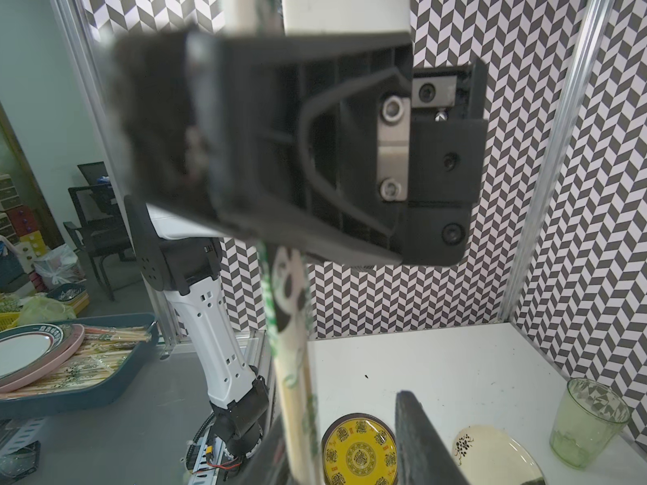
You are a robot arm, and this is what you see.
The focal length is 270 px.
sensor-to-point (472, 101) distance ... 96 mm.
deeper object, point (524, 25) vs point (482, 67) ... Point (524, 25).
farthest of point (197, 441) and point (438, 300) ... Point (438, 300).
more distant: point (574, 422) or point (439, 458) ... Point (574, 422).
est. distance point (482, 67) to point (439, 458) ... 113 mm.
